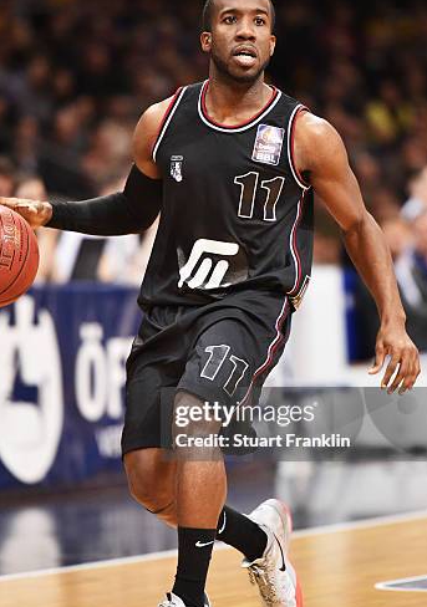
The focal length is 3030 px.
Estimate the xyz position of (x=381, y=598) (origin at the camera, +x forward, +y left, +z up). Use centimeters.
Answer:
(1117, -62, -109)

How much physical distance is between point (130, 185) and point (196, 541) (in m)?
1.60

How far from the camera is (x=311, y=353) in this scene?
69.6ft

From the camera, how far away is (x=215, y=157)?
9.42 metres

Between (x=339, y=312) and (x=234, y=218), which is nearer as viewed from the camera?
(x=234, y=218)

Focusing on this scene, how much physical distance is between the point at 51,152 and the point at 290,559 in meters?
12.0

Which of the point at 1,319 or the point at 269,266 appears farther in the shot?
the point at 1,319

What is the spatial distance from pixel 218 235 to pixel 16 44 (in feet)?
63.0

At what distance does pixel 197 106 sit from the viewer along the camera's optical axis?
9.66 m

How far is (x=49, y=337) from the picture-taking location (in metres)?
17.8

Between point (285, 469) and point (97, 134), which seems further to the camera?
point (97, 134)

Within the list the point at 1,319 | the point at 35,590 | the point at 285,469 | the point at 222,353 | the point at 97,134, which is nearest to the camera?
the point at 222,353

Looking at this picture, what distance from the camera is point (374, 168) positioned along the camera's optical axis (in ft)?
92.4

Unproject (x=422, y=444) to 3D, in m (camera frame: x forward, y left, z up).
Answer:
(21.80, -1.51, -1.02)

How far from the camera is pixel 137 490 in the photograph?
936cm

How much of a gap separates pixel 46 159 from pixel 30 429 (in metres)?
6.10

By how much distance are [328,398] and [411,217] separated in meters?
5.81

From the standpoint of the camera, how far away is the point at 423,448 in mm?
21757

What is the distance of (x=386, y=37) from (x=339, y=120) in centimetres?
575

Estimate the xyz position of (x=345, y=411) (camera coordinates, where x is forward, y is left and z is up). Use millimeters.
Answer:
(19519, -851, -695)

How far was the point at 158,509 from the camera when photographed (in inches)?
377

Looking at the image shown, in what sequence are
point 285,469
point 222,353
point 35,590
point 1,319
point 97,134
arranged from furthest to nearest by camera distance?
point 97,134, point 285,469, point 1,319, point 35,590, point 222,353

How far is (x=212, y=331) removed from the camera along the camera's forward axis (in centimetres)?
915
